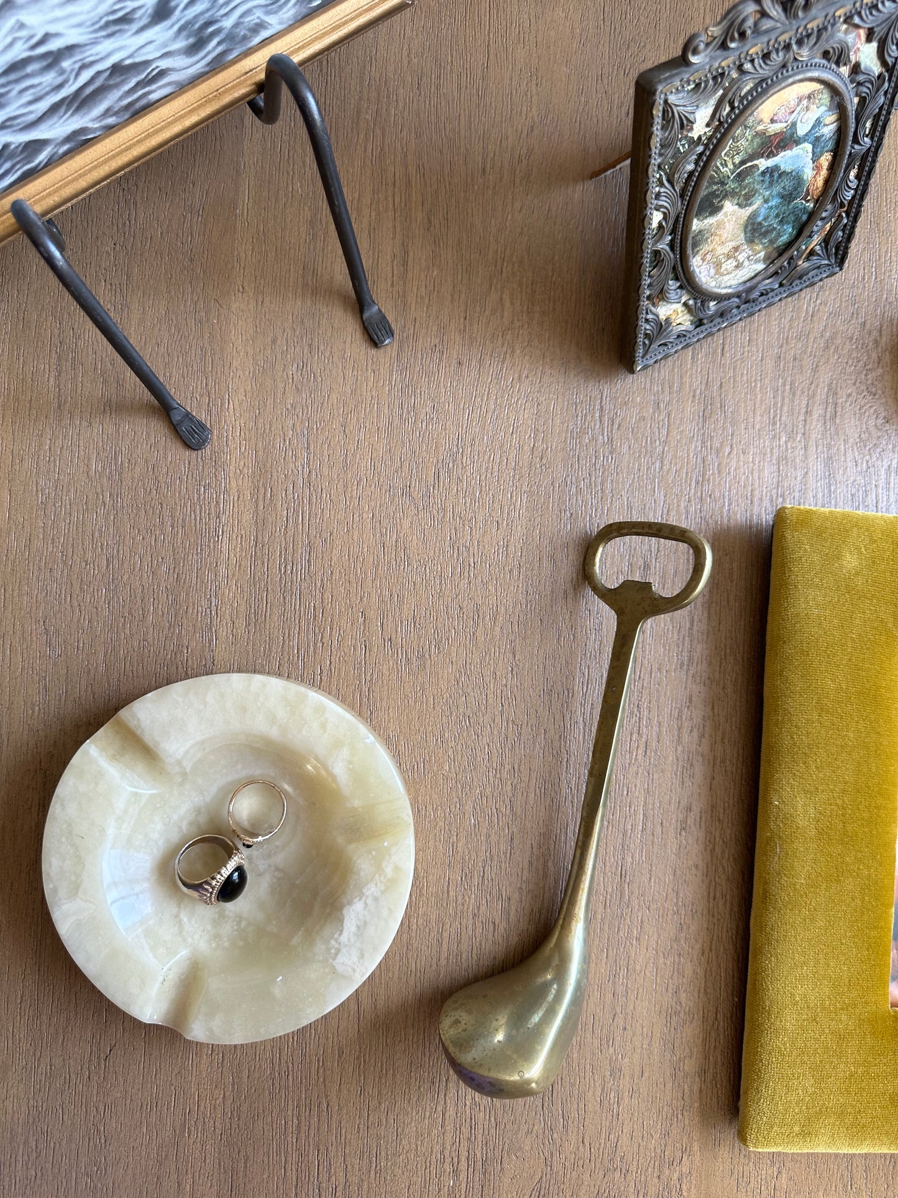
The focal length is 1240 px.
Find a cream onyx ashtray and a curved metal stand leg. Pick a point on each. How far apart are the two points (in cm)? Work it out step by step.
Cream onyx ashtray: at (284, 883), depth ~ 38.5 cm
Curved metal stand leg: at (328, 179), depth ~ 35.4 cm
Offset across the image ~ 21.0 cm
Depth offset = 38.5 - 35.4 = 3.1 cm
Total distance = sqrt(offset across the image**2 + depth offset**2) = sqrt(21.0**2 + 3.1**2) = 21.2 cm
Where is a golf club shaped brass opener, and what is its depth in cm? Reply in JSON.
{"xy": [555, 976], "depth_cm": 38.2}
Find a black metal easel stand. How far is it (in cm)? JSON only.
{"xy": [338, 212], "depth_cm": 36.5}
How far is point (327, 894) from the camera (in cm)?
38.1
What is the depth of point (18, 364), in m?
0.398
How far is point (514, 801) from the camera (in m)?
0.400
